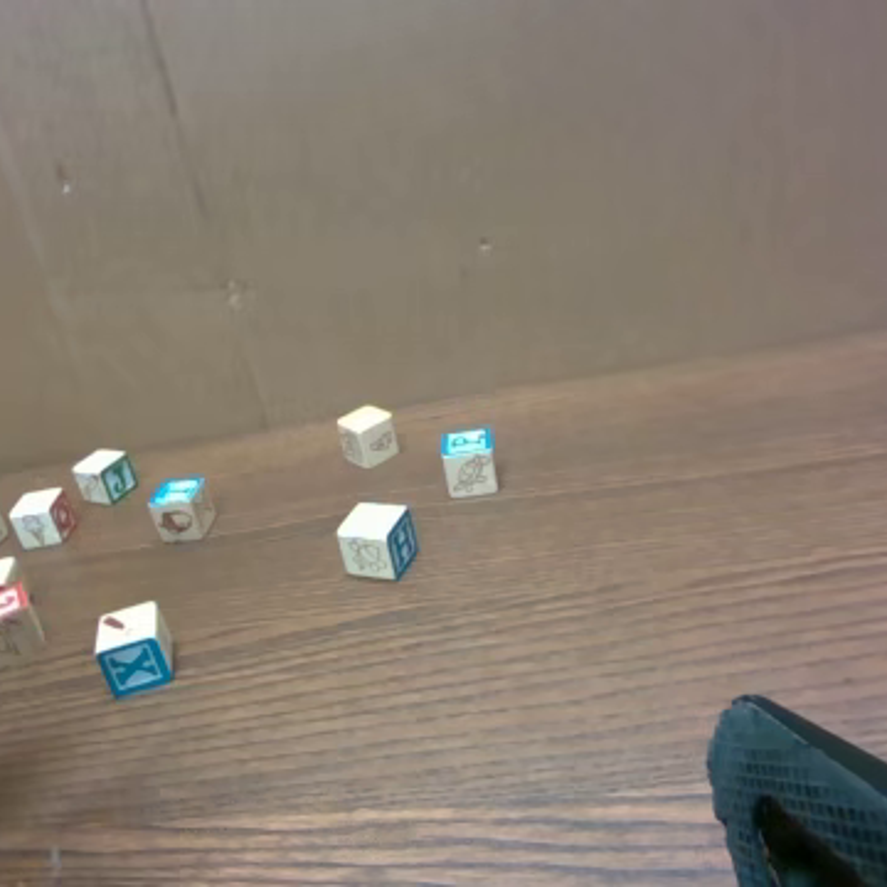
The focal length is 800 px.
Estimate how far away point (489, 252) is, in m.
0.575
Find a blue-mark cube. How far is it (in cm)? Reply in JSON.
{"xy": [131, 629], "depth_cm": 39.7}
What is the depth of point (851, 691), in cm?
30.2
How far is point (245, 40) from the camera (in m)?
0.533
